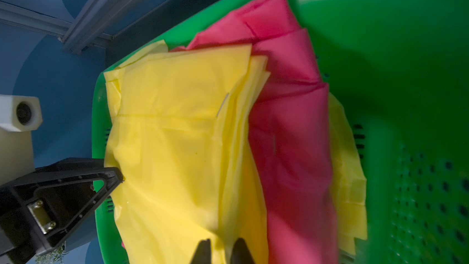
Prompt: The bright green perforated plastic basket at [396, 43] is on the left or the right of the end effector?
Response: right

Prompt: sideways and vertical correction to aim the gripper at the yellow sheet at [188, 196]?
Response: 1.5 cm to the left, 2.2 cm up

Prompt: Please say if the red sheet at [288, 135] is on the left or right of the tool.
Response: right

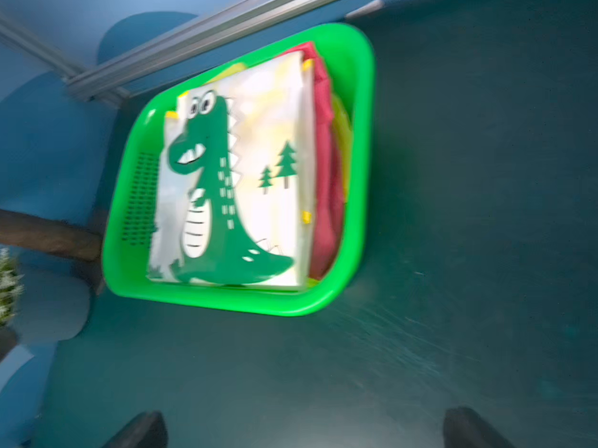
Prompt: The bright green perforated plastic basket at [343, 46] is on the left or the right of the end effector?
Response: right

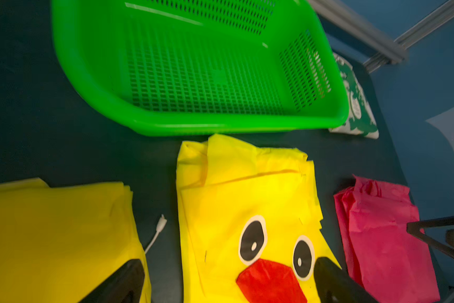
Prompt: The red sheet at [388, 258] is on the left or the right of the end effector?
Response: right

